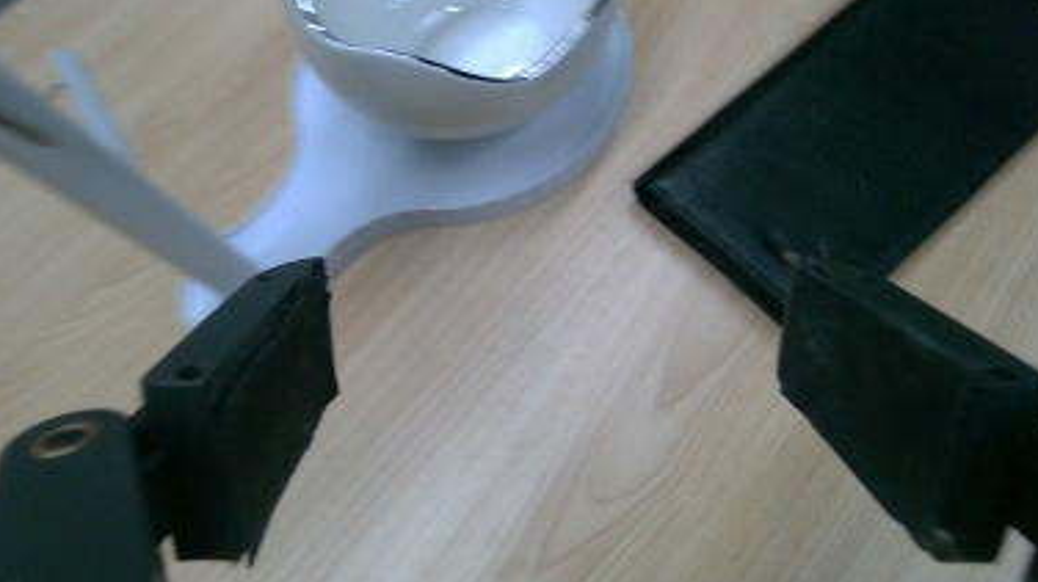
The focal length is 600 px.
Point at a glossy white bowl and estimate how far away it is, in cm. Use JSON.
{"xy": [454, 15], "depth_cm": 29.8}
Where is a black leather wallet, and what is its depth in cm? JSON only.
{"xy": [829, 166], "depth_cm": 24.1}
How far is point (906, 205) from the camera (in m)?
0.23
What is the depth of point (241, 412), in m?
0.07
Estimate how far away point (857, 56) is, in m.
0.26
